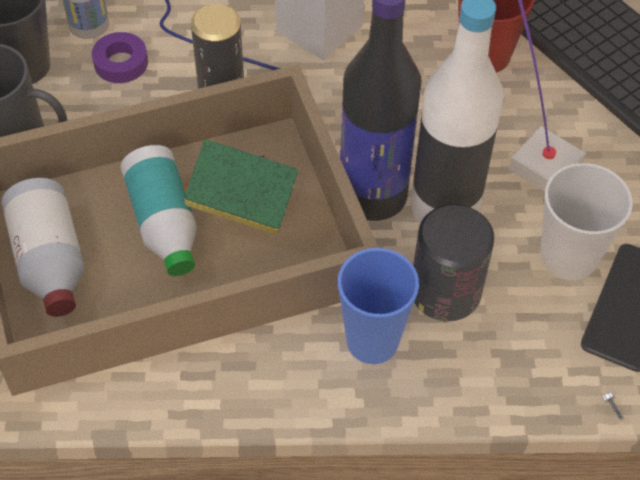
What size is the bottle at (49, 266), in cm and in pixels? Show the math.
True size ≈ 14.9 cm
Edges: (28, 179), (62, 315)
Size in pixels = √((62 − 28)² + (315 − 179)²) = 140 px
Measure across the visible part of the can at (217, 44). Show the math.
True size ≈ 5.1 cm
Edges: (193, 47), (241, 42)
Size in pixels = √((241 − 193)² + (47 − 42)²) = 48 px
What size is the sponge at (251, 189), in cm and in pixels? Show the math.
True size ≈ 10.0 cm
Edges: (193, 171), (287, 201)
Size in pixels = √((287 − 193)² + (201 − 171)²) = 99 px
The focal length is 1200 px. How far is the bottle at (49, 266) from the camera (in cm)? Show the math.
Depth = focal length × true size / size in pixels = 1200 × 14.9 / 140 = 127.7 cm
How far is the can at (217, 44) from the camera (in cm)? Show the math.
Depth = focal length × true size / size in pixels = 1200 × 5.1 / 48 = 127.5 cm
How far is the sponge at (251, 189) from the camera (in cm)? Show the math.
Depth = focal length × true size / size in pixels = 1200 × 10.0 / 99 = 121.2 cm
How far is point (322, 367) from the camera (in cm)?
119.8
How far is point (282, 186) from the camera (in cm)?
122.0
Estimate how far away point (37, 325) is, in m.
1.218
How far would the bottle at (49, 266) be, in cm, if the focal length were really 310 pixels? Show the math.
Depth = focal length × true size / size in pixels = 310 × 14.9 / 140 = 33.0 cm
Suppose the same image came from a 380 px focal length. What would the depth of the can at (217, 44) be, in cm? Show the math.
Depth = focal length × true size / size in pixels = 380 × 5.1 / 48 = 40.4 cm
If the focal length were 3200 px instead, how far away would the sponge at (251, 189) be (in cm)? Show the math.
Depth = focal length × true size / size in pixels = 3200 × 10.0 / 99 = 323.2 cm
